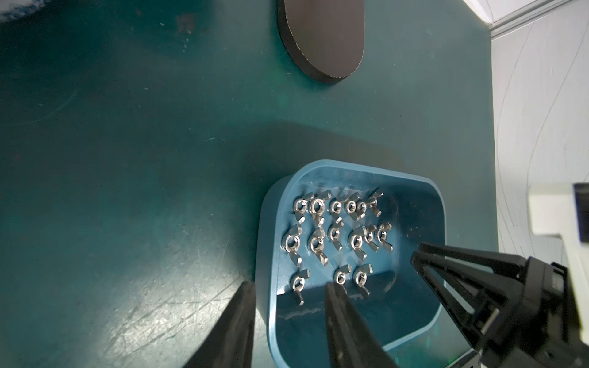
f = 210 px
### Which object lies further away from the lens, the surface at (165, 68) or the surface at (270, 344)?
The surface at (165, 68).

### Could you estimate how far the surface at (367, 116) is from the camera?
About 29.0 centimeters.

### What distance separates the surface at (345, 310) from the camera?
About 7.5 centimeters.

### How big is the depth gap between the surface at (454, 339) and the surface at (194, 96)?
About 19.5 centimeters.

### What's the as-the-crow-flies distance from the surface at (454, 339) to the surface at (345, 310)?
About 47.2 centimeters.

### Compute the depth of the surface at (513, 326) in camera coordinates.
About 15.9 centimeters.

### Estimate, in the real 3D scene, the distance from the surface at (367, 116) to the surface at (194, 96).
About 22.0 centimeters.

